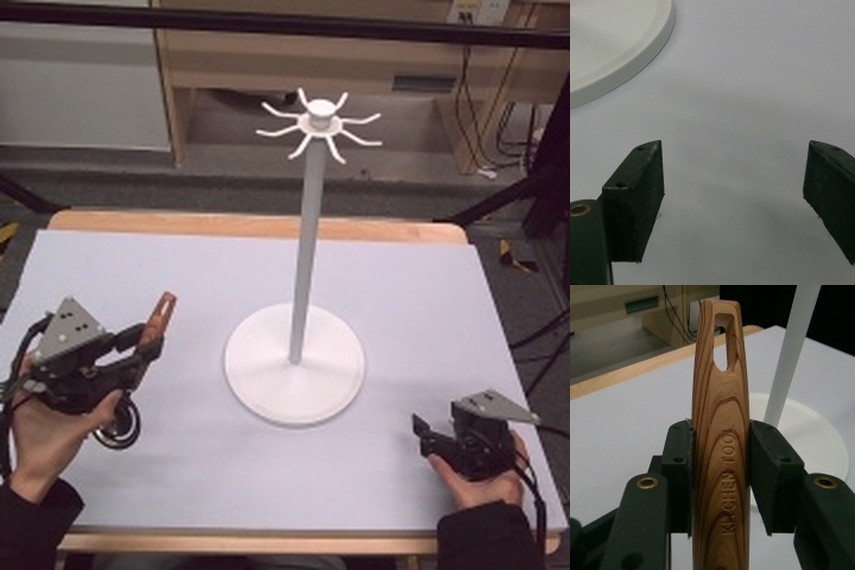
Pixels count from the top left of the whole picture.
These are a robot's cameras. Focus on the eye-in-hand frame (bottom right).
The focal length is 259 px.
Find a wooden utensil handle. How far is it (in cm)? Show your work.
Position in the image: (719, 422)
Endpoints: (696, 434), (748, 434)
Span in the image = 748 - 696 = 52 px
Actual span ≈ 2.0 cm
Distance = focal length × actual span / span in the image = 259 × 2.0 / 52 = 10.0 cm
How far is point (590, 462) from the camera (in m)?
0.328
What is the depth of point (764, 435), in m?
0.092
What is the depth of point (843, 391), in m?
0.441
